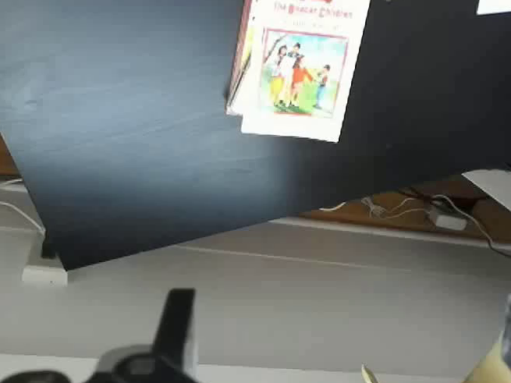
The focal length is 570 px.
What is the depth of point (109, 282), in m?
1.110
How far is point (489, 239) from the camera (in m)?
1.582
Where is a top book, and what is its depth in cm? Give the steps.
Pixel: (303, 14)
Opposite edges: (237, 48), (354, 69)
Size in the image = √((354 - 237)² + (69 - 48)²) = 119 px
Actual size ≈ 15.5 cm
Depth = focal length × actual size / size in the image = 570 × 15.5 / 119 = 74.2 cm
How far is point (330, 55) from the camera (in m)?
0.733
